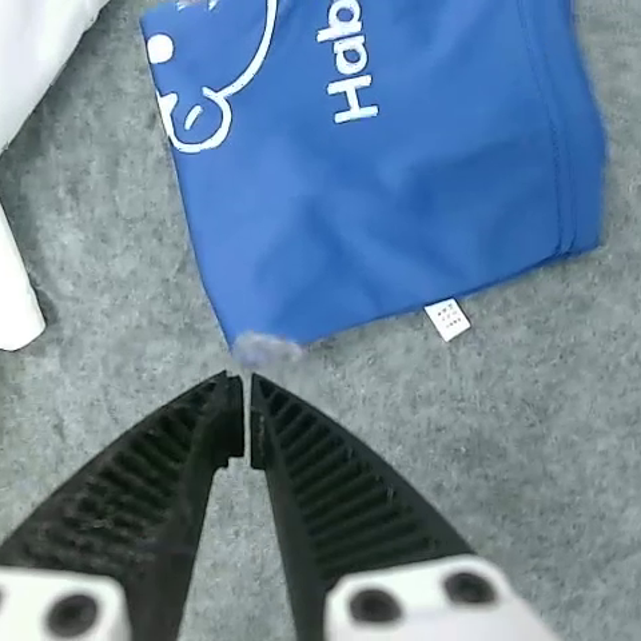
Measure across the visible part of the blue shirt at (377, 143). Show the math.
Actual size ≈ 17.7 cm
Opposite edges: (181, 191), (592, 91)
Size in the image = sqrt((592 - 181)^2 + (191 - 91)^2) = 423 px
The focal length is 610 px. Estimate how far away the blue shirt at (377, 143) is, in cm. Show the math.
Depth = focal length * actual size / size in the image = 610 * 17.7 / 423 = 25.5 cm
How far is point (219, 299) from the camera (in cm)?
25.6
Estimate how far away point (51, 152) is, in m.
0.270
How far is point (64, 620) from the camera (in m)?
0.074
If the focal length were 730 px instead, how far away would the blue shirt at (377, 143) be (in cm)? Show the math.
Depth = focal length * actual size / size in the image = 730 * 17.7 / 423 = 30.5 cm
